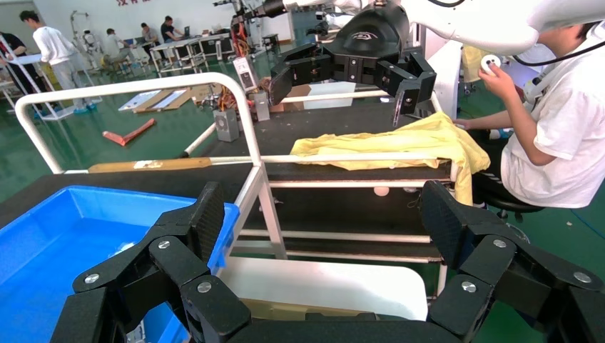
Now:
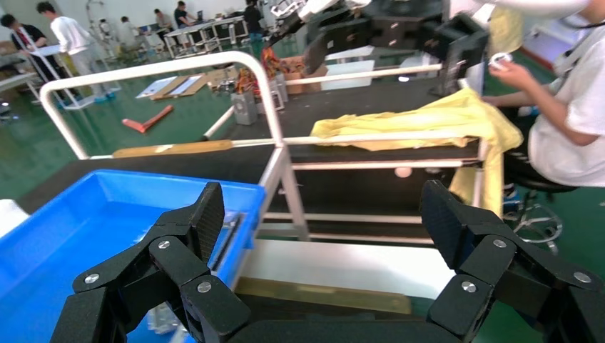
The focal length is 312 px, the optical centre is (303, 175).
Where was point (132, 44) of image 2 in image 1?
[116, 56]
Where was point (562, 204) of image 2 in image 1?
[529, 224]
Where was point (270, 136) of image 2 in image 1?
[248, 154]
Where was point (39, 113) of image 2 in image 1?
[14, 124]
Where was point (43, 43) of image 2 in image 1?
[23, 51]
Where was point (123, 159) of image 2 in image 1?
[99, 175]
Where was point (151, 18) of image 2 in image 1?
[137, 31]
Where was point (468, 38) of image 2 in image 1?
[416, 77]
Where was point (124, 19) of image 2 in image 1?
[110, 31]
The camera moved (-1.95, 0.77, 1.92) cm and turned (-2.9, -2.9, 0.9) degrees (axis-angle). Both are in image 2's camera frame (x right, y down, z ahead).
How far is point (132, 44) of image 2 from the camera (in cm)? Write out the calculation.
Match in image 1: (116, 56)
Lens distortion: small
Without the rotation = (116, 56) rotated by (2.9, 2.9, -0.9) degrees = (131, 44)
Parallax in x = 131 - 132 = -1 px, too small to triangulate
Depth by eye ≈ 613.7 cm
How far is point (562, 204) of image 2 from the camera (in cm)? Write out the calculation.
Match in image 1: (529, 224)
Lens distortion: small
Without the rotation = (529, 224) rotated by (2.9, 2.9, -0.9) degrees = (553, 206)
Parallax in x = 553 - 562 = -9 px, too small to triangulate
Depth by eye ≈ 185.4 cm
